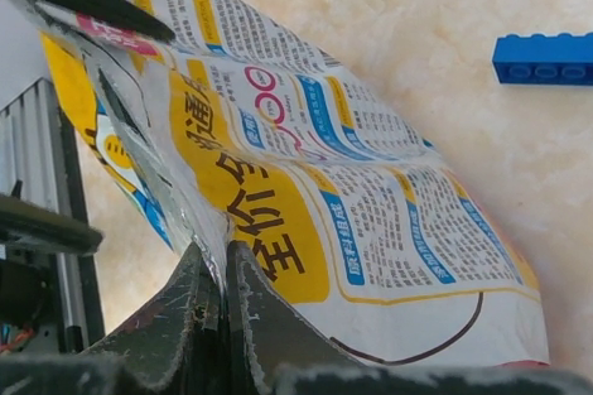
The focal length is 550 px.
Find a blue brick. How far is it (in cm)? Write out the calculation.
Location: (536, 61)
Edges: (548, 37), (548, 83)
Apparent size = 83 - 37 = 46 px
Physical size ≈ 3.2 cm
Depth = focal length * physical size / apparent size = 550 * 3.2 / 46 = 38.3 cm
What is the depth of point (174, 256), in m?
0.508
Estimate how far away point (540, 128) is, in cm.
36.9
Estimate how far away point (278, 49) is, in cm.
30.4
